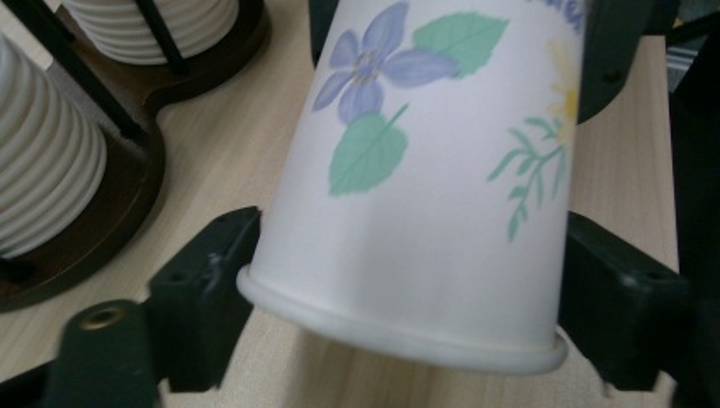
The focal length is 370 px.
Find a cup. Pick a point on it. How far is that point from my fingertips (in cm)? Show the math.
Where the fingertips would meet: pixel (391, 228), depth: about 11.4 cm
Cup: pixel (408, 259), depth: about 5.0 cm
Ahead = object depth - fingertip depth = 5.0 - 11.4 = -6.4 cm
Right of the fingertips: about -0.3 cm
Down from the fingertips: about 0.0 cm
Distance = sqrt(ahead^2 + right^2 + down^2) = sqrt((-6.4)^2 + (-0.3)^2 + 0.0^2) = 6.4 cm
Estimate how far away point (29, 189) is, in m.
0.117
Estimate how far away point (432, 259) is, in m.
0.050
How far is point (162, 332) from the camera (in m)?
0.064
